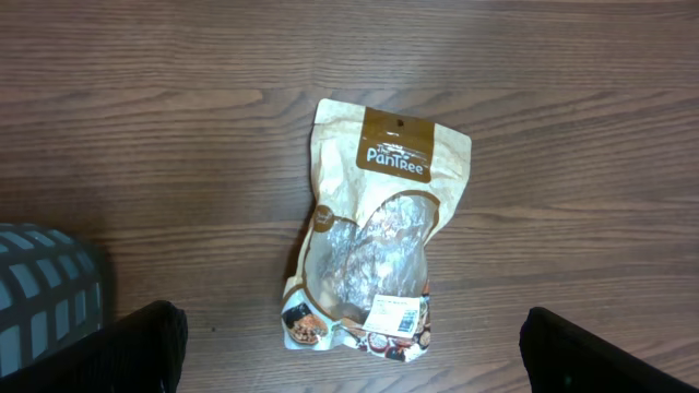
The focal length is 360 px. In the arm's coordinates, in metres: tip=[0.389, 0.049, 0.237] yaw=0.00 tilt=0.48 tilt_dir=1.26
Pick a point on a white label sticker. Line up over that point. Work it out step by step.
White label sticker: pixel (391, 320)
Going straight down, the gripper lands at: (311, 235)
Offset right in the image ≈ 0.069 m
Offset up in the image ≈ -0.075 m
Image right, in the arm's axes = (cos(yaw), sin(yaw)) = (cos(0.00), sin(0.00)) = (1.000, 0.000)
Image up, in the arm's axes = (-sin(yaw), cos(yaw)) = (0.000, 1.000)
Move = offset right × image right + offset up × image up = 0.069 × (1.000, 0.000) + (-0.075) × (0.000, 1.000) = (0.069, -0.075) m
Target = tip + move = (0.389, 0.049) + (0.069, -0.075) = (0.458, -0.026) m
Distance to move = √(0.069² + (-0.075)²) = 0.102 m
Lined up to begin with (within 0.02 m)? 0.102 ≥ 0.02, so no
